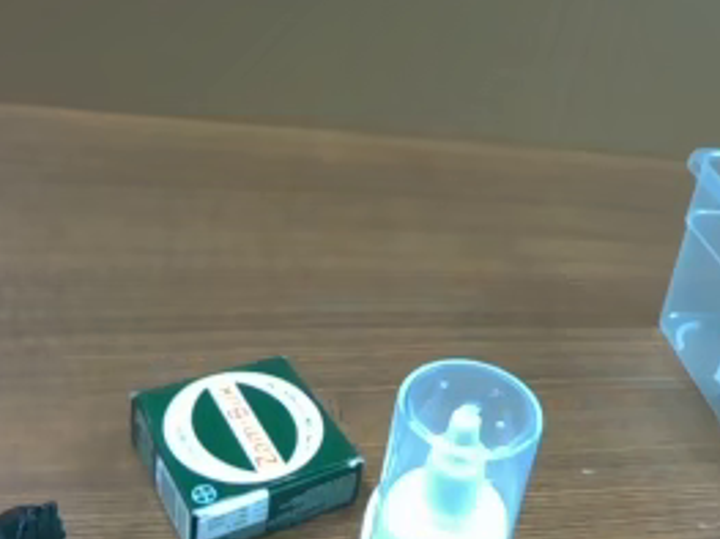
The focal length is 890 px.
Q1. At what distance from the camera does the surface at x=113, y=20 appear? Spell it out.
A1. twenty-three inches

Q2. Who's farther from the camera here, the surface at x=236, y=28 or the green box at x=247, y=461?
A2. the surface at x=236, y=28

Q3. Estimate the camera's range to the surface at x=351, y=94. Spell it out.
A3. twenty-four inches

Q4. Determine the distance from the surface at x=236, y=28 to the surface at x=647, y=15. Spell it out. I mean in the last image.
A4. eleven inches

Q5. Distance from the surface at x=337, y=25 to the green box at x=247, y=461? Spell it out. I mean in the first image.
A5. fourteen inches

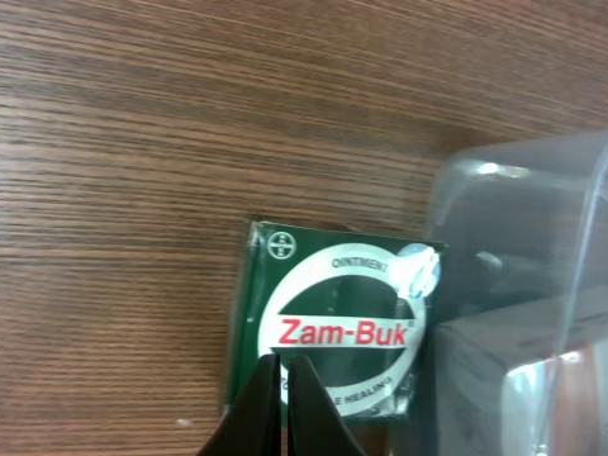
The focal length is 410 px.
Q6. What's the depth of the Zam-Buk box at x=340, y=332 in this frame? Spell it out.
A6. five inches

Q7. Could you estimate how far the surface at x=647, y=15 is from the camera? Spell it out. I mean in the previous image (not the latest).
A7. twenty-four inches

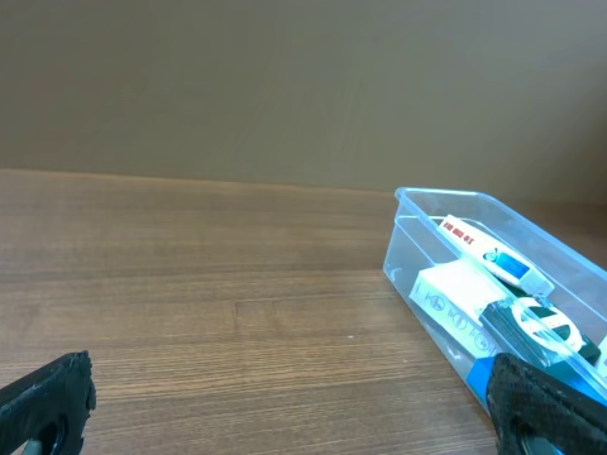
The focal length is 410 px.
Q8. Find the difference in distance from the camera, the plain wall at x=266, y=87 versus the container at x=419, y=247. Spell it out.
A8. six inches

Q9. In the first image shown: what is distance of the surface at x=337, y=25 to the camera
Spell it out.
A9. twenty-three inches

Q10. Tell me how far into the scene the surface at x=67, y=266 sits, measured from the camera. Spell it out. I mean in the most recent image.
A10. fifteen inches

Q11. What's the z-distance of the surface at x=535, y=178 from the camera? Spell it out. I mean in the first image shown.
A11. twenty-four inches

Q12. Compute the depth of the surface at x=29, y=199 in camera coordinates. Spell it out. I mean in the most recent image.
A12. nineteen inches

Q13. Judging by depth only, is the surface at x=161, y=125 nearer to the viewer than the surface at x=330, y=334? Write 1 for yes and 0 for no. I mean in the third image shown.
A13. 0

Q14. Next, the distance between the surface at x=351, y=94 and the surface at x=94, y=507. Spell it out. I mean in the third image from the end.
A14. fourteen inches

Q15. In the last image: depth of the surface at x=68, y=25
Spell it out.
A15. eighteen inches

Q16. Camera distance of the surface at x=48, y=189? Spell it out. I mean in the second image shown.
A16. five inches

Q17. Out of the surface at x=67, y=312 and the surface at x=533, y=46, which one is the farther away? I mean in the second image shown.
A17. the surface at x=533, y=46

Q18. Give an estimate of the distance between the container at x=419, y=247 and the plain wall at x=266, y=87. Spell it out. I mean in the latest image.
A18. twelve inches

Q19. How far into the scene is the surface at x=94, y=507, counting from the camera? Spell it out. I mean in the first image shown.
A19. thirteen inches

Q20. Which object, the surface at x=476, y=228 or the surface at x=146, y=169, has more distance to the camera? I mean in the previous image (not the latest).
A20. the surface at x=476, y=228

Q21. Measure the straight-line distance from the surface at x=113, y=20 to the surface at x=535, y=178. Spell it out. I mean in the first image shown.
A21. eleven inches

